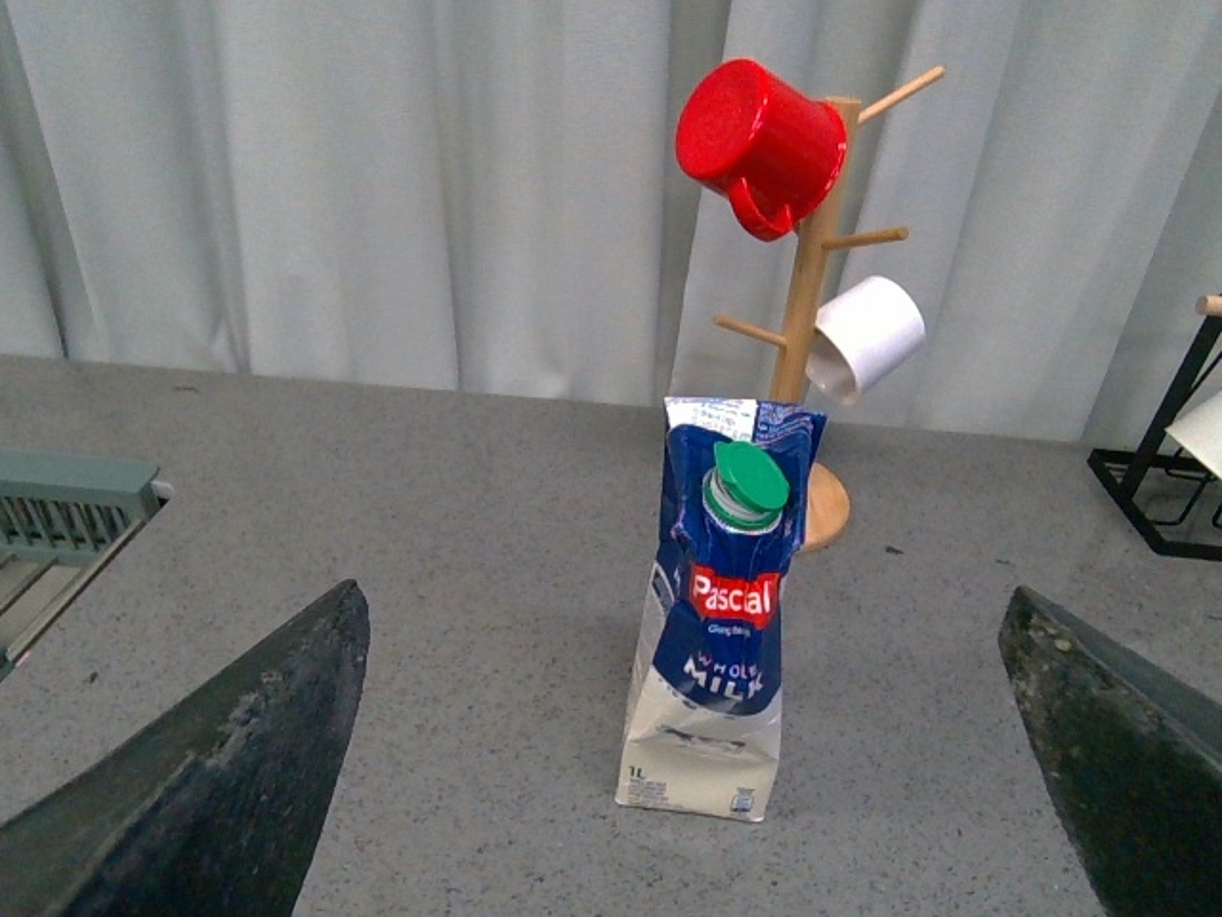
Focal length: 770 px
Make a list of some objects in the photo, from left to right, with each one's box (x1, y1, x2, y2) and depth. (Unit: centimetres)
gray plastic crate: [0, 451, 160, 678]; 58.7 cm
red mug: [676, 59, 846, 241]; 39.6 cm
wooden mug tree: [714, 67, 945, 550]; 57.6 cm
white cup: [806, 275, 924, 405]; 51.0 cm

